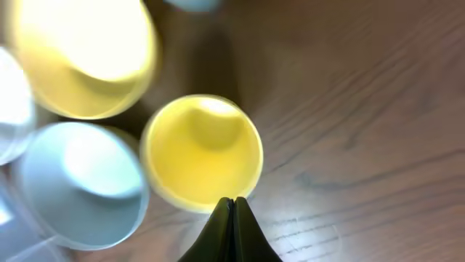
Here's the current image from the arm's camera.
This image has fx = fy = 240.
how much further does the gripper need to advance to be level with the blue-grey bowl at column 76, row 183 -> around 5.4 inches
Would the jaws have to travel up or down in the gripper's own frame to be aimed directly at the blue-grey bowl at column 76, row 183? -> down
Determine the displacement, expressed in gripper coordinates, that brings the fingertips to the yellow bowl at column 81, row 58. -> left by 5.8 inches, up by 1.6 inches, forward by 6.5 inches
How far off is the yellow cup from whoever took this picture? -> around 9.0 inches
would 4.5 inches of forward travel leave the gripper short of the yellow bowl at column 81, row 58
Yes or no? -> yes
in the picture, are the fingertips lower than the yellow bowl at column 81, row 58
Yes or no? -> yes
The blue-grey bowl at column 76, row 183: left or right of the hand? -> left
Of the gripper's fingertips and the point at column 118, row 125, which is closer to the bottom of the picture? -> the gripper's fingertips
